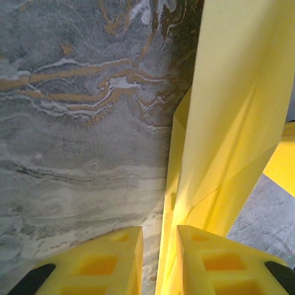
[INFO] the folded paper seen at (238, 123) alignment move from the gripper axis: Right by 0.04 m and up by 0.03 m.
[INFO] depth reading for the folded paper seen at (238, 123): 0.12 m.
